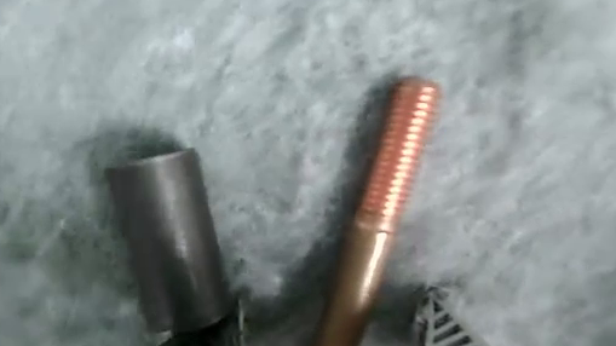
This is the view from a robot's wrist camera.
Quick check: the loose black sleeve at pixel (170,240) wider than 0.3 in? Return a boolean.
true
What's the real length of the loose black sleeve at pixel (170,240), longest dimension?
roughly 1.4 in
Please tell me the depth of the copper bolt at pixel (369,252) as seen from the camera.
roughly 4.4 in
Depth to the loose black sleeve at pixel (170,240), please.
roughly 4.2 in
